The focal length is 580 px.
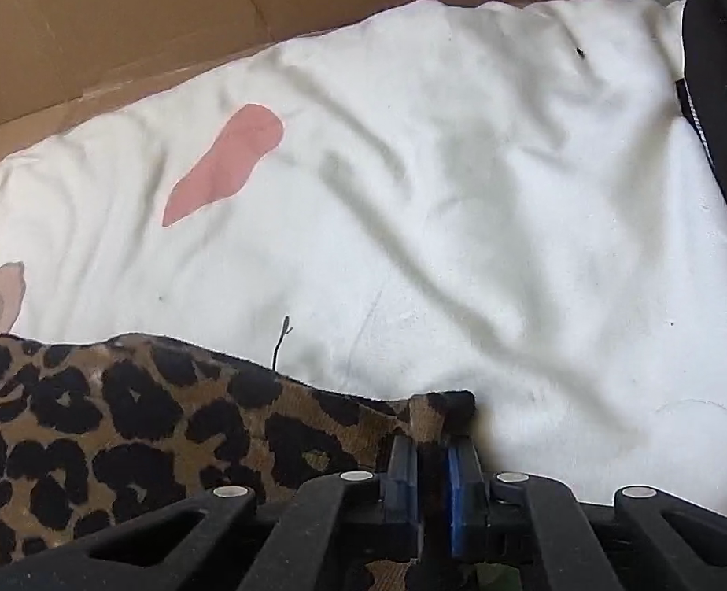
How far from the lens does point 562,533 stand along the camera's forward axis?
2.85 inches

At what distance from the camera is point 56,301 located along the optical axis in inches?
10.55

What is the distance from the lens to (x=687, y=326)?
0.15 meters

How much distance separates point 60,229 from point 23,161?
12.6 cm

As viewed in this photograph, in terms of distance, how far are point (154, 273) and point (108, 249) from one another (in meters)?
0.05

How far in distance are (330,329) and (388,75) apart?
129mm

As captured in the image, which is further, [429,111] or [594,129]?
[429,111]

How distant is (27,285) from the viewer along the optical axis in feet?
0.93

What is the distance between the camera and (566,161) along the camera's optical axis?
20.1 cm

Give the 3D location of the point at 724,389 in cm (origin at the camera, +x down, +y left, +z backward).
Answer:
(2.4, -9.1, -12.8)

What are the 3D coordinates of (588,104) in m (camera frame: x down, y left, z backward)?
(-0.077, -0.087, -0.213)

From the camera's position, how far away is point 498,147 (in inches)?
8.43

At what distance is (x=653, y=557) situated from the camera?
0.07m

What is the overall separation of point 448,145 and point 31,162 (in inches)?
12.33

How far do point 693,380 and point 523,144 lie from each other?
112mm

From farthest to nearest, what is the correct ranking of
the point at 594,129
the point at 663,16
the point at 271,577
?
the point at 663,16 > the point at 594,129 > the point at 271,577

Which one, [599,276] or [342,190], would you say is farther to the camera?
[342,190]

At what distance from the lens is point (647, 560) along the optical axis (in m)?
0.07

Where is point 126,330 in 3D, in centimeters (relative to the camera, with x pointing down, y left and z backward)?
(1.4, 10.1, -23.6)

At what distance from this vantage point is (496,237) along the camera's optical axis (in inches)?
7.65

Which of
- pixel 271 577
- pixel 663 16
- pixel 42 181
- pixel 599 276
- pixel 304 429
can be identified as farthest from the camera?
pixel 42 181

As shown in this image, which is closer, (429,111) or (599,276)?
(599,276)

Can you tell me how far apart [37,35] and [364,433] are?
1.548 ft
